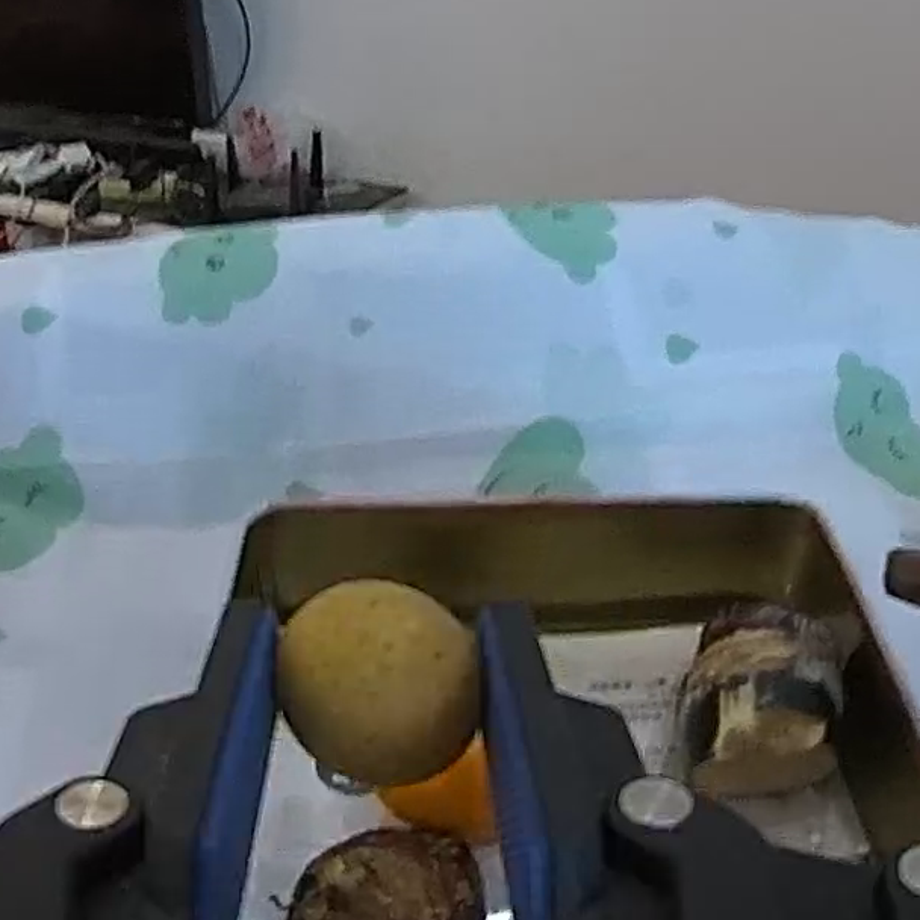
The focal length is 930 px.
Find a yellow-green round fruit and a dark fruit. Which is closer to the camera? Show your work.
Yellow-green round fruit: at (372, 660), depth: about 10.6 cm
Dark fruit: at (389, 907), depth: about 15.5 cm
Comparison: 10.6 < 15.5
Answer: yellow-green round fruit
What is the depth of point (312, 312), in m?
0.328
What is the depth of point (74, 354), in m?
0.315
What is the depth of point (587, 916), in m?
0.068
